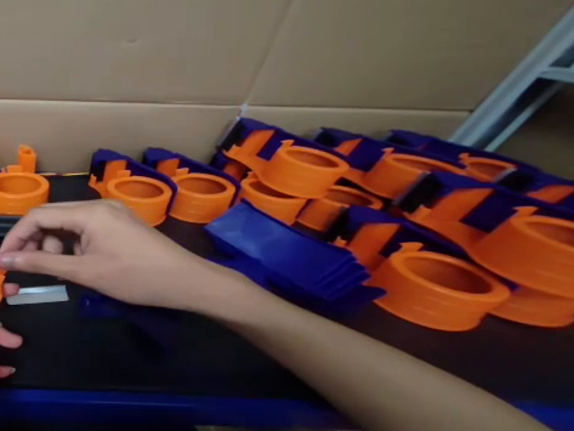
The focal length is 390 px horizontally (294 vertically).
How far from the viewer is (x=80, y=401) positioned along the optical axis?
0.939ft

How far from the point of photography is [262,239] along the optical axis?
445 millimetres

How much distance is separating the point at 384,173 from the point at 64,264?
447mm

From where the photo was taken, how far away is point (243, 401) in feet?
1.237

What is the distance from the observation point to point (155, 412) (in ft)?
1.079

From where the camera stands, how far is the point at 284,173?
52.9cm

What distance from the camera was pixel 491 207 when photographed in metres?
0.549

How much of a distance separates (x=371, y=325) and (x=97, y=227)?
0.313m

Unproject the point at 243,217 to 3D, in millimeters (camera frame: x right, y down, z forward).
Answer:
(-35, 4, 456)

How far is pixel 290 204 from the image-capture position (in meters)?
0.545

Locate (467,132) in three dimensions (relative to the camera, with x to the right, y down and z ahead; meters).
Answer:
(0.204, -0.148, 0.732)

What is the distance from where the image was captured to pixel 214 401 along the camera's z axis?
0.362 metres

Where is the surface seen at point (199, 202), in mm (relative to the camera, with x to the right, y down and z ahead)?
(-83, -18, 494)

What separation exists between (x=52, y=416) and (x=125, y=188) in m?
0.293

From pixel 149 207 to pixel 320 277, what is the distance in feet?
0.573

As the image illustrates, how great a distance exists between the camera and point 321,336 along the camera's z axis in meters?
0.276
